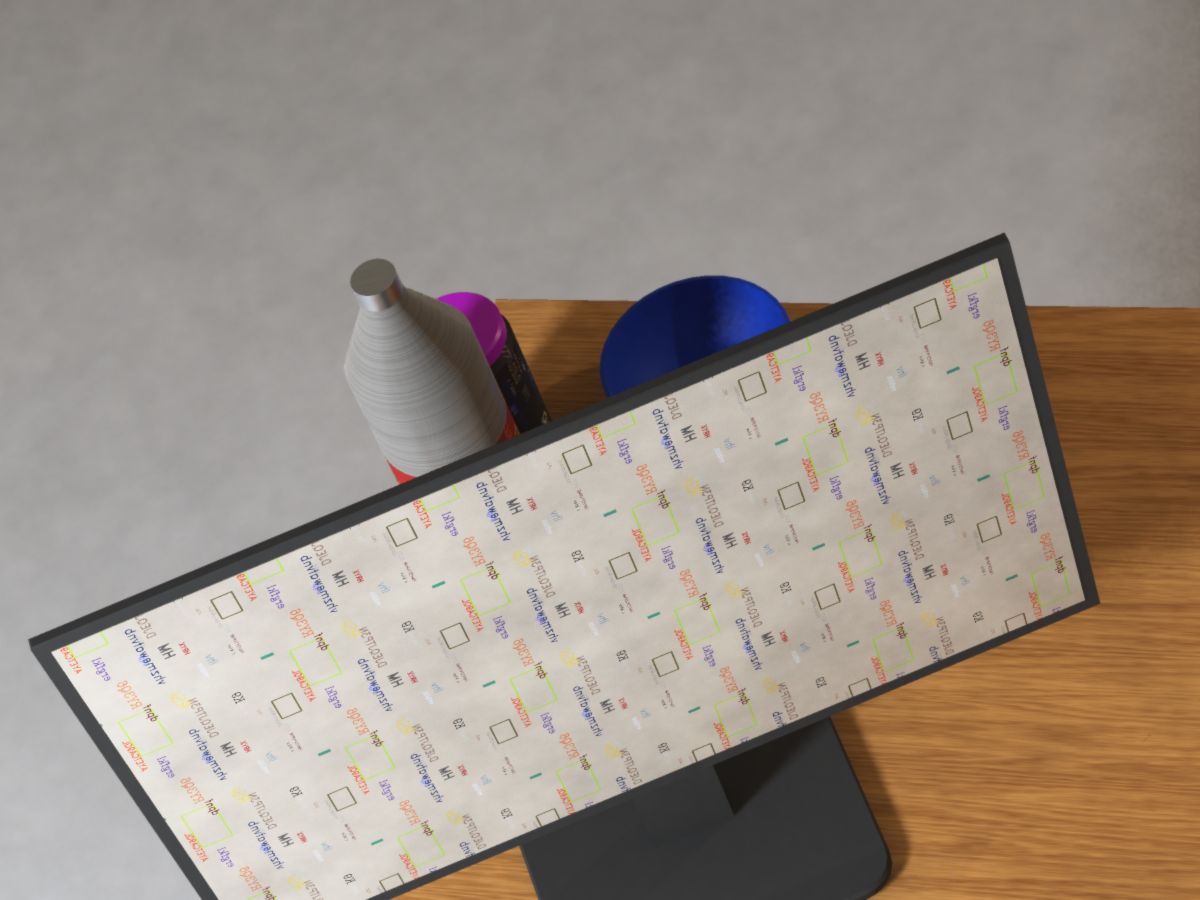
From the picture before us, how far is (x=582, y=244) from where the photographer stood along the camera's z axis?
3.44m

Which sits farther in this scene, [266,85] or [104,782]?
[266,85]

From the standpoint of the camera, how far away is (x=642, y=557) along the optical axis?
204.1 centimetres

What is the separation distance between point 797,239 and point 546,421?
0.95 metres

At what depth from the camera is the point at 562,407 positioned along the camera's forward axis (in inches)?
99.70

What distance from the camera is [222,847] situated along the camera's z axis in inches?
83.58

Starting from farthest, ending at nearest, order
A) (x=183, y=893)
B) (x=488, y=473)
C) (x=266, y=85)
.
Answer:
1. (x=266, y=85)
2. (x=183, y=893)
3. (x=488, y=473)

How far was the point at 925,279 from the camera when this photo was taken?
193.9 cm

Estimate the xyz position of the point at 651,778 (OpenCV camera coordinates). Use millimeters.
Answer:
(32, 205, 2205)

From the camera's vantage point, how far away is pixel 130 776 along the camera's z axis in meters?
2.05

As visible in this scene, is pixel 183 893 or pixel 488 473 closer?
pixel 488 473

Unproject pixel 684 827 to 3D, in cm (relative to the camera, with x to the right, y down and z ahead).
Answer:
(5.4, 24.2, 227.3)

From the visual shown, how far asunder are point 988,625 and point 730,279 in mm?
405

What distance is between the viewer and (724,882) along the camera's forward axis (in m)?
2.25

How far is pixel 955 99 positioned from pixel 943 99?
0.039ft

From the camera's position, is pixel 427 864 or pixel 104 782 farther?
pixel 104 782

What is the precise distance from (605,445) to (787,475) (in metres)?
0.12

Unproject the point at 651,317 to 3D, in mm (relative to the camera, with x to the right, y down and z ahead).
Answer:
(37, -94, 2512)

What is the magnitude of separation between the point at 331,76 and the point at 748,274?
56.1 centimetres

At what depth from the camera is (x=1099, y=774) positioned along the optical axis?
2.24 meters

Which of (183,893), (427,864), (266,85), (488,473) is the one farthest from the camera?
(266,85)

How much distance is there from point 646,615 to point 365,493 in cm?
126.7

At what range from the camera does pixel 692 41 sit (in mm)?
3567
